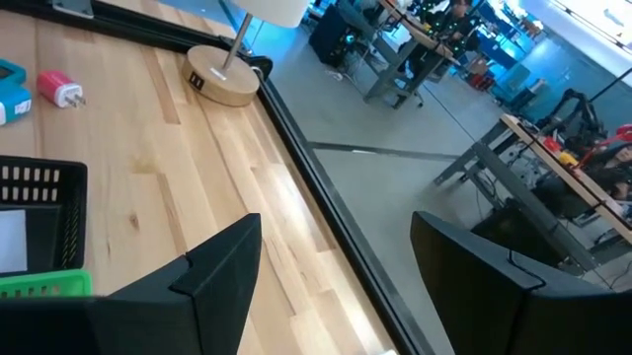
What horizontal-and-vertical displacement aligns the gripper with the green basket seen at (x=69, y=282)? Answer: left 19.7 cm, down 10.6 cm
In a straight line, how far is the black basket seen at (x=42, y=183) from the fingertips? Answer: 32.3 cm
